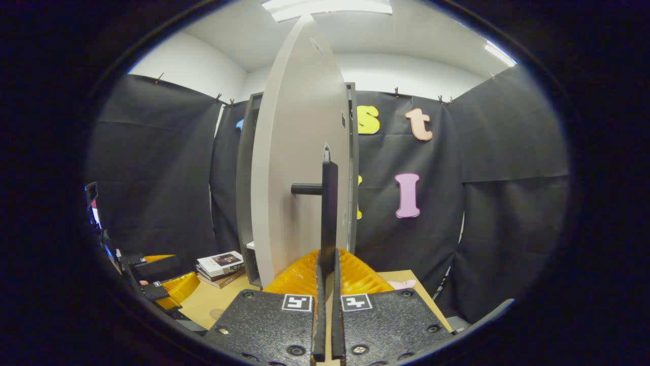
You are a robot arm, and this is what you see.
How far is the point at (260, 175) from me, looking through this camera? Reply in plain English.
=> The distance from the camera to the point at (260, 175) comes out to 4.0 in.
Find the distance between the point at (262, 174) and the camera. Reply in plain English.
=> From the viewpoint of this photo, the point at (262, 174) is 4.0 in away.
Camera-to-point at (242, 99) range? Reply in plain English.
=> The point at (242, 99) is at a depth of 41.9 in.
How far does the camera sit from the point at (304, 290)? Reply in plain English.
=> The point at (304, 290) appears at a camera distance of 3.0 in.
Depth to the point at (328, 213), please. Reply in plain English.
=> From where the picture was taken, the point at (328, 213) is about 4.7 in away.
